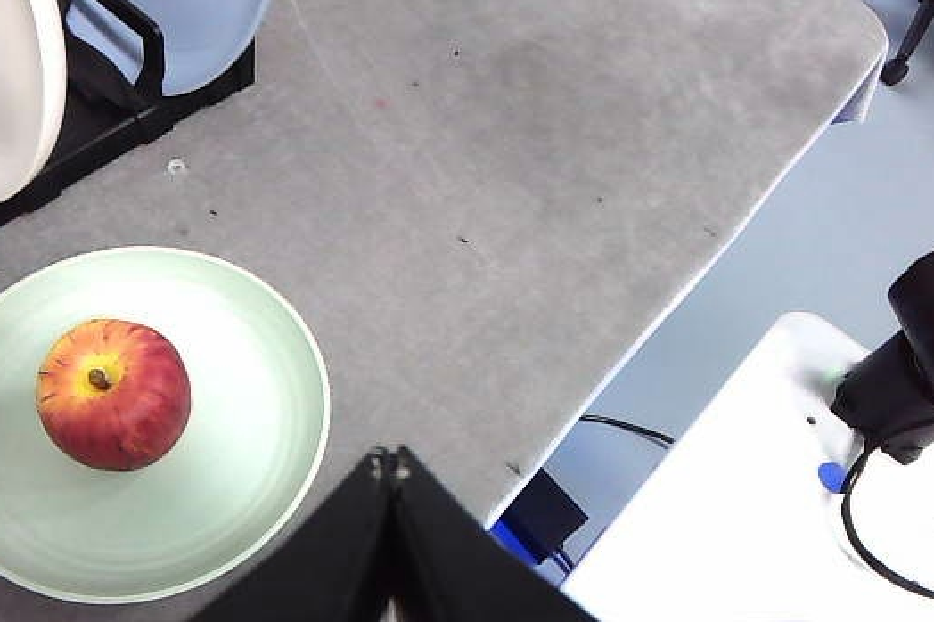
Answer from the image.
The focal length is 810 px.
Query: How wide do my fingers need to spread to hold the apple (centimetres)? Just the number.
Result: 6.8
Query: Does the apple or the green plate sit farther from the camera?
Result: green plate
